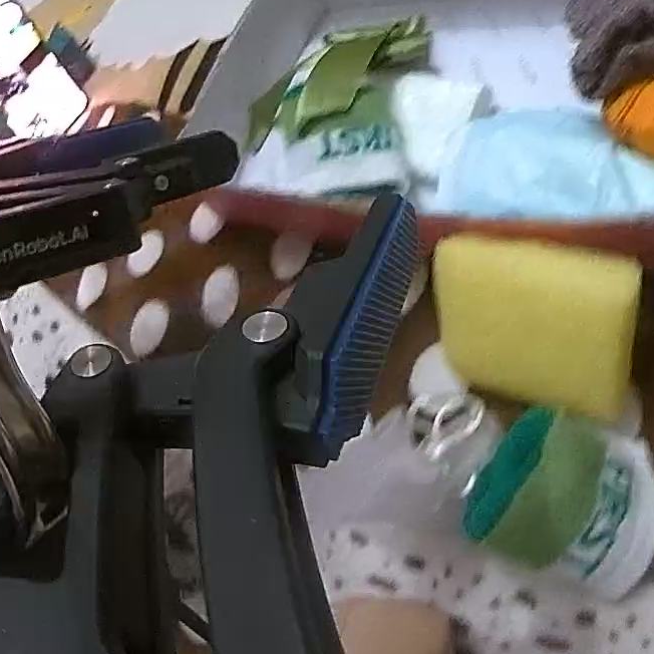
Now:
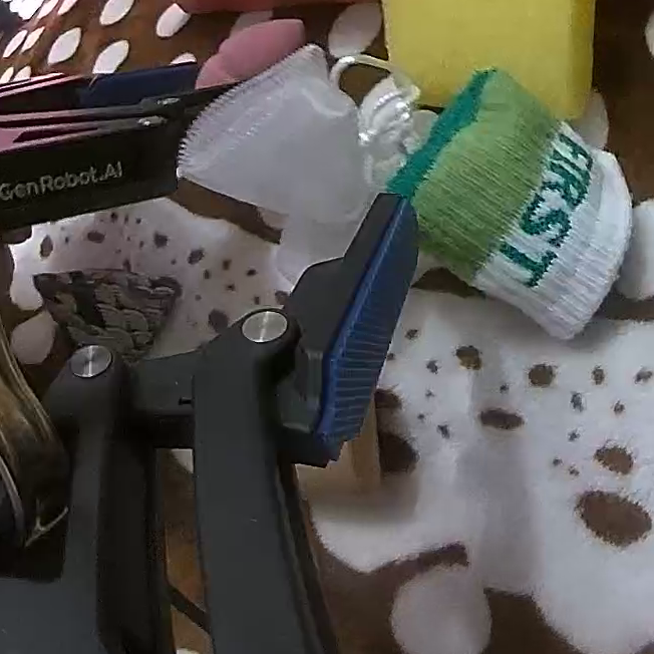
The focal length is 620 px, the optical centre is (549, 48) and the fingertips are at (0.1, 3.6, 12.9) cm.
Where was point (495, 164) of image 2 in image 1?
[559, 504]
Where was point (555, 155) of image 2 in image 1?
[604, 486]
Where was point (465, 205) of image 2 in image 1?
[534, 531]
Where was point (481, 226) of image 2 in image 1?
[546, 544]
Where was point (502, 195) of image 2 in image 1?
[564, 525]
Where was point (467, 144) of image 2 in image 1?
[536, 490]
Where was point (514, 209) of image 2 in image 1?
[573, 534]
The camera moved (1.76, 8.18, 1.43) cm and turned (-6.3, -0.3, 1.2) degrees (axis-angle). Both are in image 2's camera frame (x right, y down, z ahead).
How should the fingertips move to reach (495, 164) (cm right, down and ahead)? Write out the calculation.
In image 1: (559, 504)
Lens distortion: too large to triangulate
Depth ≈ 13.0 cm
Right of the camera = (x − centre x) × depth ÷ focal length = (495 − 549) × 13.0 ÷ 620 = -1.1 cm
Down from the camera = (y − centre y) × depth ÷ focal length = (164 − 48) × 13.0 ÷ 620 = 2.4 cm
From the fingertips = (right, down, depth) − fingertips = (-1.1, 2.4, 13.0) − (0.1, 3.6, 12.9) = (-1.2, -1.2, 0.1) cm
Is that point where the fingertips would close? maybe
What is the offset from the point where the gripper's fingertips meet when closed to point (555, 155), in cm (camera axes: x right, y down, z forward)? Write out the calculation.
In image 1: (604, 486)
Lens distortion: too large to triangulate
Depth ≈ 13.9 cm
Right of the camera = (x − centre x) × depth ÷ focal length = (555 − 549) × 13.9 ÷ 620 = 0.1 cm
Down from the camera = (y − centre y) × depth ÷ focal length = (155 − 48) × 13.9 ÷ 620 = 2.4 cm
From the fingertips = (right, down, depth) − fingertips = (0.1, 2.4, 13.9) − (0.1, 3.6, 12.9) = (0.0, -1.2, 1.0) cm
Is that point where the fingertips would close? maybe
